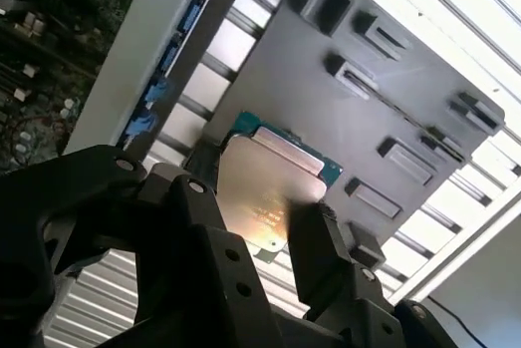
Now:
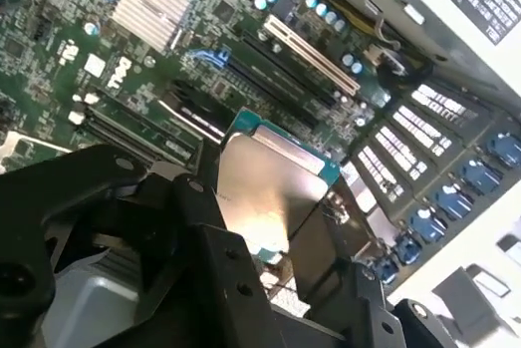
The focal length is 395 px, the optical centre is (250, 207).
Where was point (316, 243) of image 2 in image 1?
moved
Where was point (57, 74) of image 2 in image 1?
out of view
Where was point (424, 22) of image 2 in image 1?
out of view
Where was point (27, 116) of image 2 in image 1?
out of view
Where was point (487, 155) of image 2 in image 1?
out of view
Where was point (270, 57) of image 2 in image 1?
out of view
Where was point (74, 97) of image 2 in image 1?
out of view
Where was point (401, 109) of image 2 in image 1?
out of view
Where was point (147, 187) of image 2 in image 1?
on the gripper
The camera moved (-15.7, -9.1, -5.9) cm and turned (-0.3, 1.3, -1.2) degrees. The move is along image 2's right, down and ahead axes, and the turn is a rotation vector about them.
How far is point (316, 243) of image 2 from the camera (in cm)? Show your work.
Same point in image 1: it moved, so can't triangulate
Estimated depth ≈ 14.0 cm
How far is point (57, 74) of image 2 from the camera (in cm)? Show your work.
Same point in image 1: out of view, so can't triangulate
Estimated depth ≈ 30.3 cm
